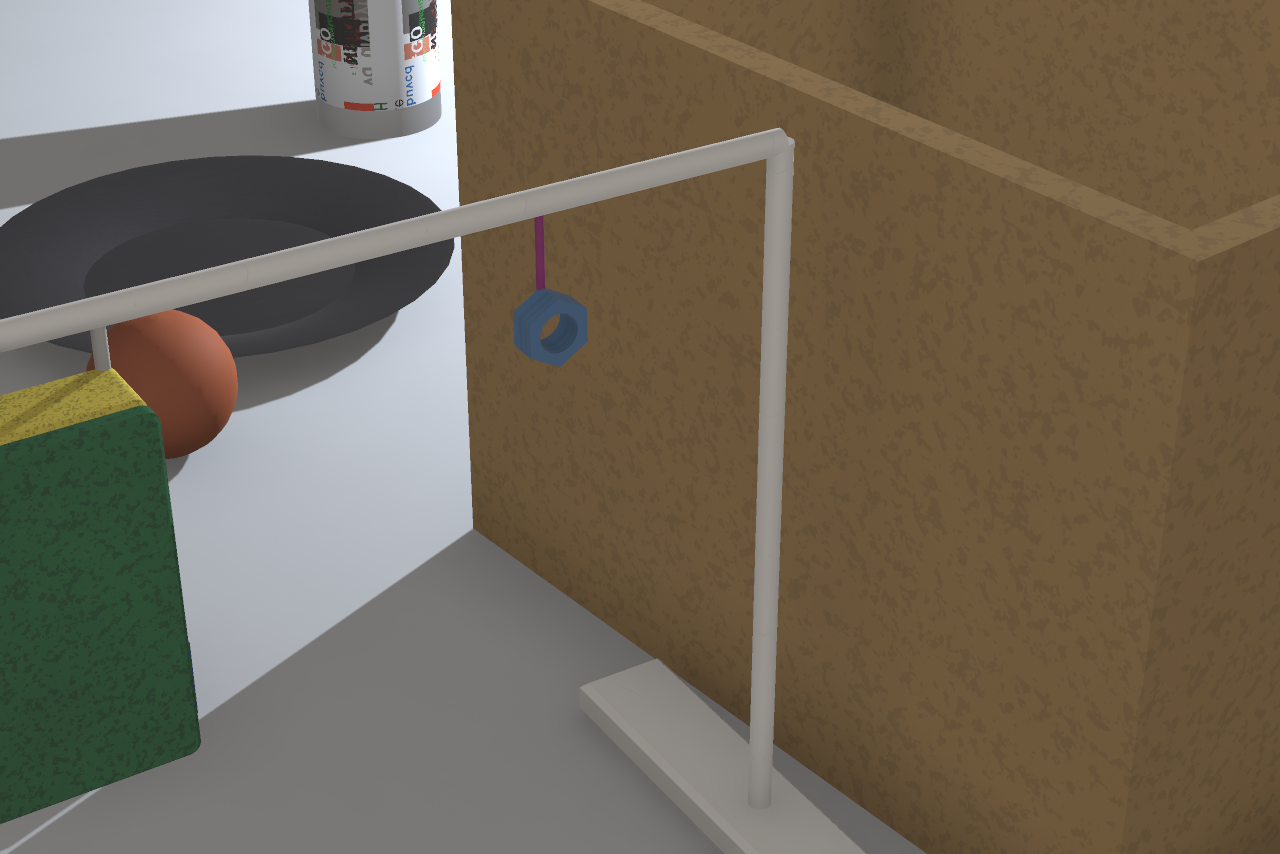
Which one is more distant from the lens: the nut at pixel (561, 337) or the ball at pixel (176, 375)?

the ball

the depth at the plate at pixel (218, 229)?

105.6cm

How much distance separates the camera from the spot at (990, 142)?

84.0cm

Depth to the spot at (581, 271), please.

73.4cm

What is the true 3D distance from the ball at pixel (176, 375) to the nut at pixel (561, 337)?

32.1cm

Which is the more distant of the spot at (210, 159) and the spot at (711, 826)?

the spot at (210, 159)

